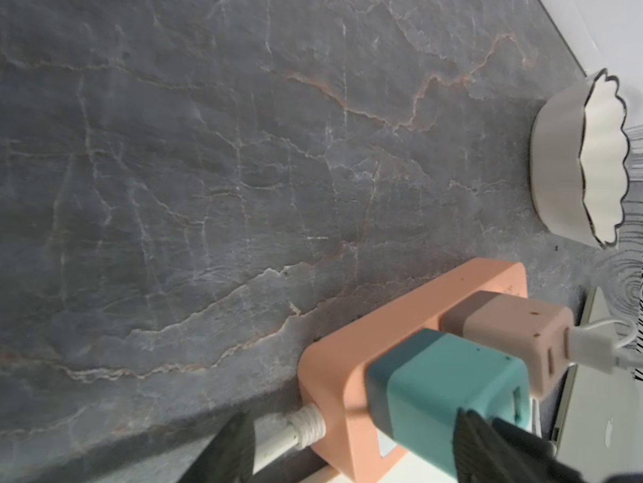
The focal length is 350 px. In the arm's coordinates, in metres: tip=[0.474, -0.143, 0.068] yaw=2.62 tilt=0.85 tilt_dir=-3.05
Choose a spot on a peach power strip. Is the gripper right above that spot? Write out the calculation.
Peach power strip: at (332, 388)
Going straight down, the gripper lands at: (250, 361)
Error right in the image ≈ 0.021 m
Error up in the image ≈ -0.008 m
Image right, in the arm's axes = (cos(yaw), sin(yaw)) = (cos(2.62), sin(2.62)) = (-0.867, 0.498)
Image up, in the arm's axes = (-sin(yaw), cos(yaw)) = (-0.498, -0.867)
Move = error right × image right + error up × image up = 0.021 × (-0.867, 0.498) + (-0.008) × (-0.498, -0.867) = (-0.014, 0.017) m
New position = tip + move = (0.474, -0.143) + (-0.014, 0.017) = (0.460, -0.126) m
Distance to move = √((-0.014)² + 0.017²) = 0.022 m
Lined up (within 0.02 m)? 0.022 ≥ 0.02, so no
